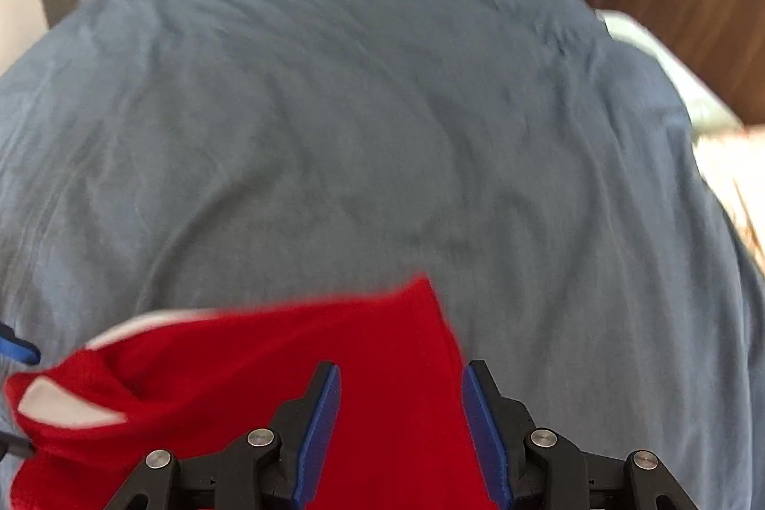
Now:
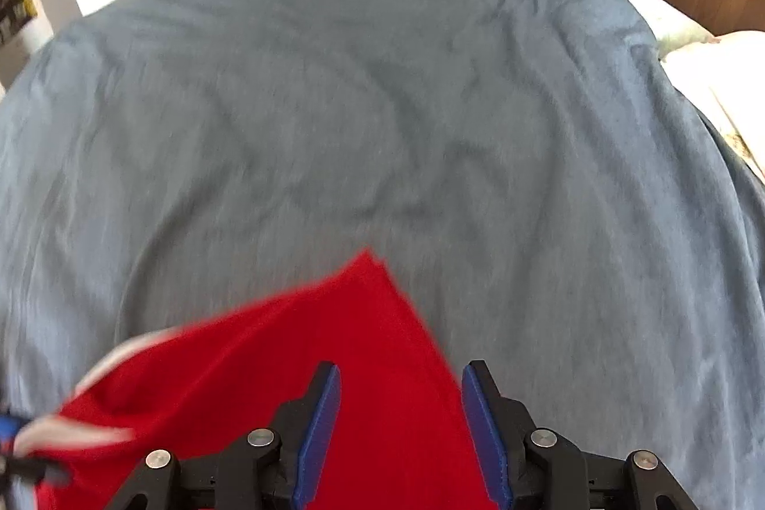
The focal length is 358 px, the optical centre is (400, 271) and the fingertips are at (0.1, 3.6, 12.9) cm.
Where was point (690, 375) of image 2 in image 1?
[677, 437]
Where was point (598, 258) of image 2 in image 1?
[614, 321]
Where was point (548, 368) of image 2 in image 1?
[558, 410]
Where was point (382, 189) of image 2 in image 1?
[431, 220]
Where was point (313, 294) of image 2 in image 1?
[363, 307]
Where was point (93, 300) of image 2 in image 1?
[116, 260]
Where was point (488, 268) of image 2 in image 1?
[518, 313]
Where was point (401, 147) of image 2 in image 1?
[454, 184]
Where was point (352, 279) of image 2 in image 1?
[406, 301]
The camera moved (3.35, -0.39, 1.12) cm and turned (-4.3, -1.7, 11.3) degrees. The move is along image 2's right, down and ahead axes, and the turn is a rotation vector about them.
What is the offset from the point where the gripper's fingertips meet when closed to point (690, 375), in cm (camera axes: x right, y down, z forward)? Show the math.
In image 1: (677, 437)
Lens distortion: too large to triangulate
Depth by eye ~ 16.5 cm
Right of the camera ~ 18.6 cm
Down from the camera ~ 6.7 cm
Offset = (right, down, depth) - fingertips = (18.6, 6.7, 16.5) - (0.1, 3.6, 12.9) = (18.5, 3.1, 3.6) cm
Is that point where the fingertips would close? no
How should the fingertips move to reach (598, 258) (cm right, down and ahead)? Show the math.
In image 1: (614, 321)
Lens distortion: too large to triangulate
Depth by eye ~ 20.4 cm
Right of the camera ~ 12.7 cm
Down from the camera ~ -0.8 cm
Offset = (right, down, depth) - fingertips = (12.7, -0.8, 20.4) - (0.1, 3.6, 12.9) = (12.6, -4.4, 7.5) cm
Is that point where the fingertips would close? no
